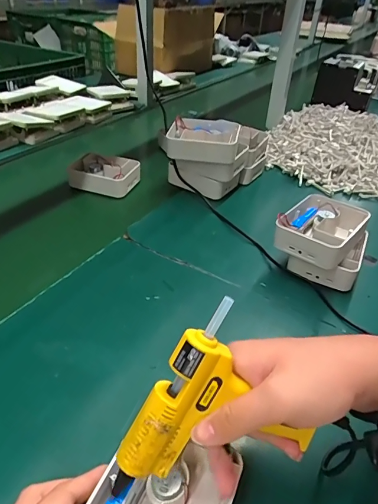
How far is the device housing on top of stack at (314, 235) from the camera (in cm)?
55.6
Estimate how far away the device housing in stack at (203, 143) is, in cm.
70.8
